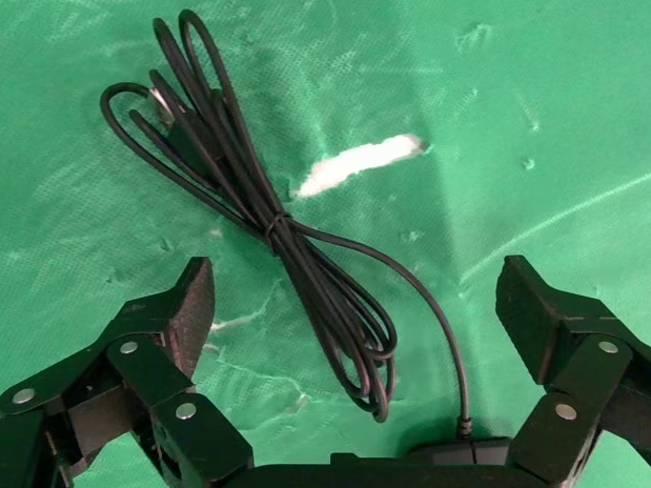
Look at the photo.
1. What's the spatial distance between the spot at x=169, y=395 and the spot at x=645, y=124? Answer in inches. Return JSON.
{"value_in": 8.0}
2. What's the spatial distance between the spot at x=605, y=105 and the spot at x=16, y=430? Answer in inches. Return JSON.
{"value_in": 8.3}
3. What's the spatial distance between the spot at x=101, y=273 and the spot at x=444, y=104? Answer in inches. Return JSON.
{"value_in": 5.2}
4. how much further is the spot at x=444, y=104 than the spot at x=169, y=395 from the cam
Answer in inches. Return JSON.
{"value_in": 3.2}
